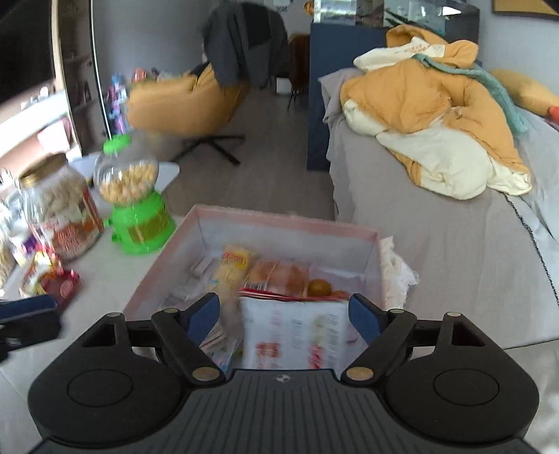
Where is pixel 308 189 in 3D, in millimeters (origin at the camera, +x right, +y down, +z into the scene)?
(138, -253, 1405)

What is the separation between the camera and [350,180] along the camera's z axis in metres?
0.643

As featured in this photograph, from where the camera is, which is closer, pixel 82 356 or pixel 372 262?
pixel 82 356

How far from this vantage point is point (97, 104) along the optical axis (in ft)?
5.775

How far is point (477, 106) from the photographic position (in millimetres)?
529

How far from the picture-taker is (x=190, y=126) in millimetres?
1336

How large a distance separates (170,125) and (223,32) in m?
0.655

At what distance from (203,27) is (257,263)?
120.9cm

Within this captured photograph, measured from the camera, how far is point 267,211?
49.34 inches

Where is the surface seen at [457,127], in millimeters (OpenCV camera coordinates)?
(464, -286, 534)

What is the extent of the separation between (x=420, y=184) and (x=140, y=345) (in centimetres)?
63.1

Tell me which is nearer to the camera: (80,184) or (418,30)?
(80,184)

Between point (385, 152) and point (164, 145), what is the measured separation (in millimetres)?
1845

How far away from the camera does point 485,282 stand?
35.6cm

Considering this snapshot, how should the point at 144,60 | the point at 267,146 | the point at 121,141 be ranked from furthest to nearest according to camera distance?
the point at 144,60 > the point at 267,146 > the point at 121,141

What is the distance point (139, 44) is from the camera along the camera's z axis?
2.199 meters

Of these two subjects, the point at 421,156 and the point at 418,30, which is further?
the point at 418,30

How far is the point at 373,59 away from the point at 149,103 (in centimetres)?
117.3

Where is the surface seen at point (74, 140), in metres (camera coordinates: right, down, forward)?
(-1.768, -0.802, 1.558)

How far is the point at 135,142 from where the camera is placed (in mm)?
250

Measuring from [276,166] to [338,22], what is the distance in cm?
96.0

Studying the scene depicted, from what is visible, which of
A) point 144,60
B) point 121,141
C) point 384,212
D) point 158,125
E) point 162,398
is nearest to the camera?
point 162,398

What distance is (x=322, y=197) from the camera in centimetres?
134.5
